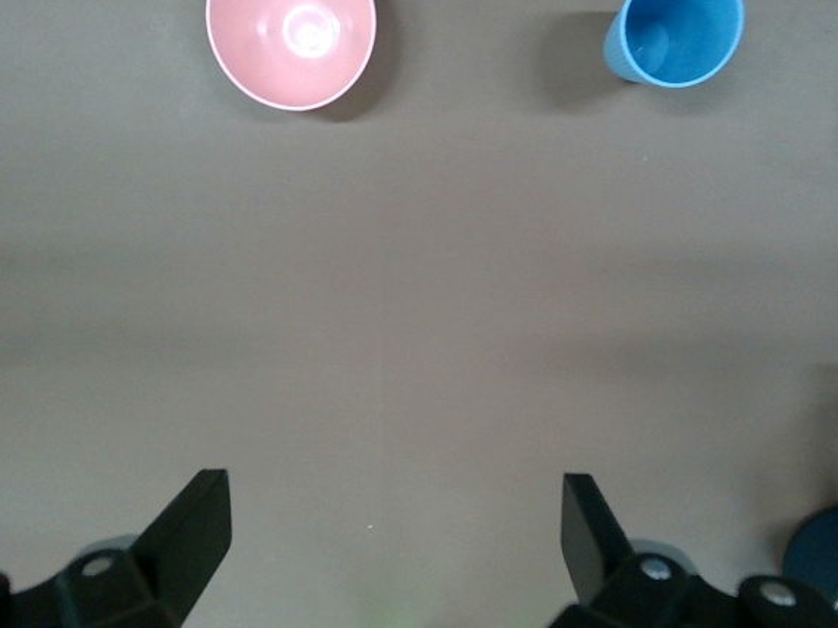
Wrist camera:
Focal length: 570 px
What's the planar correction from the current tool axis to the pink bowl seen at x=291, y=13? A rough figure will do.
Left 4in, up 10in.
The blue cup seen at x=676, y=29 sideways from the fingers: how far? A rough figure will do.
Right 8in.
Which one, up or down in the camera frame, makes the tool point straight at the blue cup seen at x=676, y=29?
Up.
How far must I push the gripper forward so the fingertips line up with the pink bowl seen at x=291, y=13? A rough figure will do.
14in.
Moving forward 20in along where it's aimed, does the hand stay short of the blue cup seen at x=676, y=29?
Nope.
